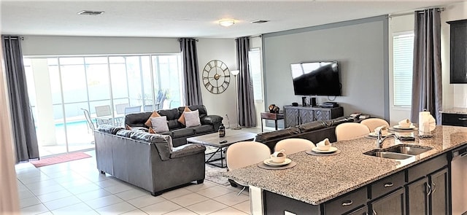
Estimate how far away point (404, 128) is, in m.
4.432
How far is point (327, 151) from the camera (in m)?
3.631
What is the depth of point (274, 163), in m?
3.246
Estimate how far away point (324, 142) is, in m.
3.680
